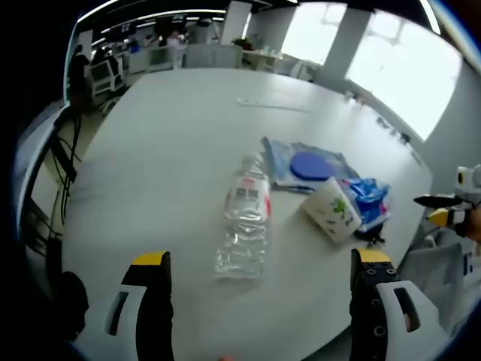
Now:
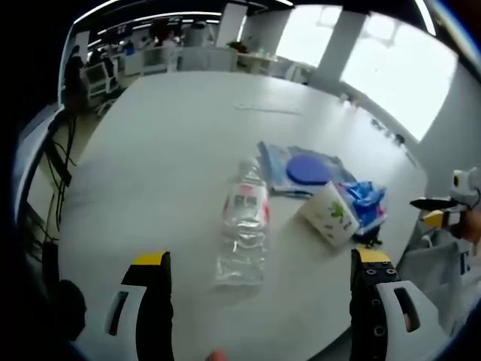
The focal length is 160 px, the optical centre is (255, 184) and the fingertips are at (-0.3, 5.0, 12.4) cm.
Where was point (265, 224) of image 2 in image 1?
[267, 217]
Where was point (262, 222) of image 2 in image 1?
[264, 215]
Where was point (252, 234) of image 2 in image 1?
[253, 227]
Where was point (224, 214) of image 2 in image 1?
[225, 207]
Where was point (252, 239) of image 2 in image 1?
[253, 232]
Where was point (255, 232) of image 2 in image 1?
[257, 224]
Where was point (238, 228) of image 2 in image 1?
[239, 220]
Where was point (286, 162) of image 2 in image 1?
[290, 157]
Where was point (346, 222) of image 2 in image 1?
[348, 218]
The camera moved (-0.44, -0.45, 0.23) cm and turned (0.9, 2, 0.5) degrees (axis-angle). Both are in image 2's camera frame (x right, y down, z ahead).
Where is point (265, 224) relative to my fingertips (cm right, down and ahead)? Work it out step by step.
Match in image 1: (267, 217)
Lens distortion: small
With the camera's turn undone = (267, 217) rotated by (-0.9, -2, -0.5) degrees = (262, 219)
Disparity in y = 219 - 224 = -5 px, too small to triangulate
Depth ≈ 16.9 cm
Right of the camera = (x - centre x) * depth / focal length = (265 - 255) * 16.9 / 160 = 1.1 cm
Down from the camera = (y - centre y) * depth / focal length = (224 - 184) * 16.9 / 160 = 4.2 cm
Offset = (right, down, depth) - fingertips = (1.1, 4.2, 16.9) - (-0.3, 5.0, 12.4) = (1.4, -0.8, 4.5) cm
Between the fingers? no
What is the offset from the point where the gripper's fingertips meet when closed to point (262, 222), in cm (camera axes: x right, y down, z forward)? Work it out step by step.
Match in image 1: (264, 215)
Lens distortion: small
With the camera's turn undone = (264, 215) rotated by (-0.9, -2, -0.5) degrees = (259, 218)
Disparity in y = 218 - 222 = -4 px, too small to triangulate
Depth ≈ 16.7 cm
Right of the camera = (x - centre x) * depth / focal length = (262 - 255) * 16.7 / 160 = 0.7 cm
Down from the camera = (y - centre y) * depth / focal length = (222 - 184) * 16.7 / 160 = 4.0 cm
Offset = (right, down, depth) - fingertips = (0.7, 4.0, 16.7) - (-0.3, 5.0, 12.4) = (1.0, -1.0, 4.3) cm
Between the fingers? no
